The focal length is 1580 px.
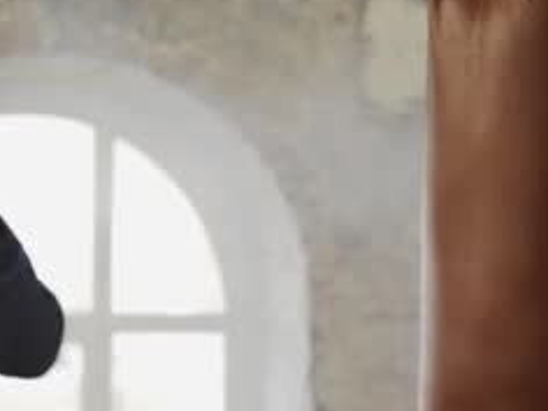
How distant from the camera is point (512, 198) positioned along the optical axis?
2716mm

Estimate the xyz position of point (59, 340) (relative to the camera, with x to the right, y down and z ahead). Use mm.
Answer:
(-338, 212, 2483)

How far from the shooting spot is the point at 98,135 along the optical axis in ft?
17.0

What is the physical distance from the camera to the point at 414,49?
4.99 metres

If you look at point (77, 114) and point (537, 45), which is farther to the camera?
point (77, 114)

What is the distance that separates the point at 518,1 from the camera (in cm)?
273

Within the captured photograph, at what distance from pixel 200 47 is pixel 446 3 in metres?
2.08

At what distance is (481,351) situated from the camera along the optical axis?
2727mm

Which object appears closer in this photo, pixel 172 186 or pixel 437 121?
pixel 437 121

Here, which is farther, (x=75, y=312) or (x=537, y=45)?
(x=75, y=312)

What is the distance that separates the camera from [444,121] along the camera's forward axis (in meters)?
2.80

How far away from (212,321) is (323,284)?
0.54 m

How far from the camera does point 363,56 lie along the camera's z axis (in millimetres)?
4953

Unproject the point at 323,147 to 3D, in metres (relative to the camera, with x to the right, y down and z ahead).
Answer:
(0.16, -0.18, 4.92)

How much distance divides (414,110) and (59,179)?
3.88 ft

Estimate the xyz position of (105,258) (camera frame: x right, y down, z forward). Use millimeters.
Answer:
(-553, 176, 5186)

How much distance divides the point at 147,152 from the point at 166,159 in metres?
0.07

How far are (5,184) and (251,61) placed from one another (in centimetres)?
93

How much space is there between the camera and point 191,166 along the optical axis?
5.26 meters

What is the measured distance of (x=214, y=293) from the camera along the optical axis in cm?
531

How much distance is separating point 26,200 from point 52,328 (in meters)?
2.75
